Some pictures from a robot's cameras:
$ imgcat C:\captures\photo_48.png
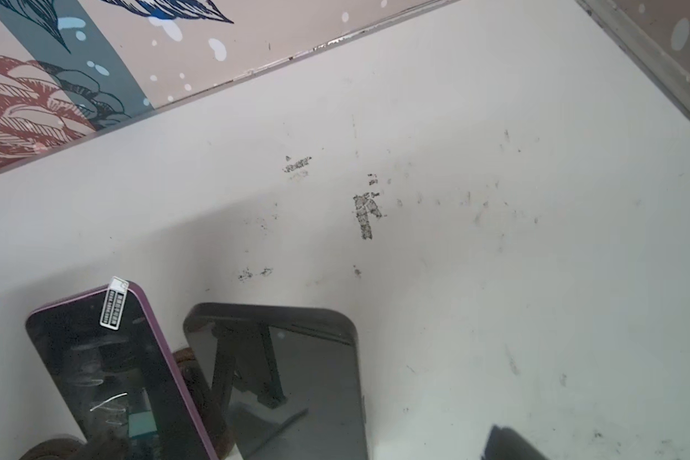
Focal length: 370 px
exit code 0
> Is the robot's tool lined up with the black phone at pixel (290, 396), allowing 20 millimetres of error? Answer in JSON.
{"value": false}
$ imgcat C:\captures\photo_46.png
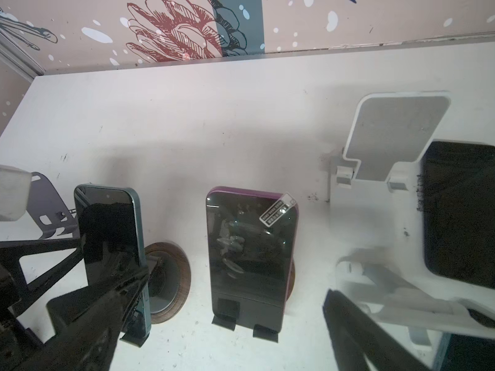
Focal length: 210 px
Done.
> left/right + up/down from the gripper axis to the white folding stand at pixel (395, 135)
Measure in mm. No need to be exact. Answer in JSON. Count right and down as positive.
{"right_mm": 154, "down_mm": -39}
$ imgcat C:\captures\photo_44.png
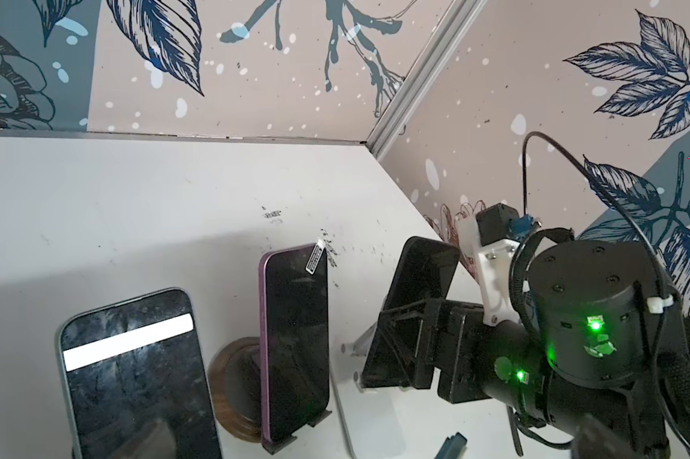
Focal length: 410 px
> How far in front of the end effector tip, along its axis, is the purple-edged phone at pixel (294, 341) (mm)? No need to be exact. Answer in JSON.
{"value_mm": 194}
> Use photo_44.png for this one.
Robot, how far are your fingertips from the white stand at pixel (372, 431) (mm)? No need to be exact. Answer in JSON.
{"value_mm": 365}
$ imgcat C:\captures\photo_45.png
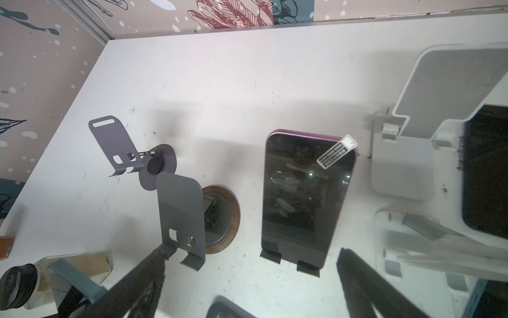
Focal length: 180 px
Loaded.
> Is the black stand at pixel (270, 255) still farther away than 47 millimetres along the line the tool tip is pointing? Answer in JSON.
{"value": true}
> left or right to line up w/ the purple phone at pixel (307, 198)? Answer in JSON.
{"value": "right"}
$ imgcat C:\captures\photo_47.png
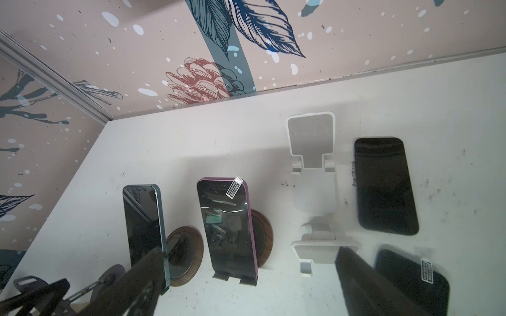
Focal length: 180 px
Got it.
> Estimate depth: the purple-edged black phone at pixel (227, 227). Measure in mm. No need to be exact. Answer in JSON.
{"value_mm": 238}
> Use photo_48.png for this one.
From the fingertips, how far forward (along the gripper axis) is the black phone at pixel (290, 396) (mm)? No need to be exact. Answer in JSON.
{"value_mm": 56}
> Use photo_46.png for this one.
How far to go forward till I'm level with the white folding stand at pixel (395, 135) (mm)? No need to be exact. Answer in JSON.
{"value_mm": 121}
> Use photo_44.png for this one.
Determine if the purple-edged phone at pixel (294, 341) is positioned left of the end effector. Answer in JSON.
{"value": true}
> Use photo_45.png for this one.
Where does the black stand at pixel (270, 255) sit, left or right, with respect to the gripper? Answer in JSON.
{"value": "right"}
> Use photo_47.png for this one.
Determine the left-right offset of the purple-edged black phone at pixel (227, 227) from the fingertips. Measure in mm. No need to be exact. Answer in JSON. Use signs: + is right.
{"right_mm": -31}
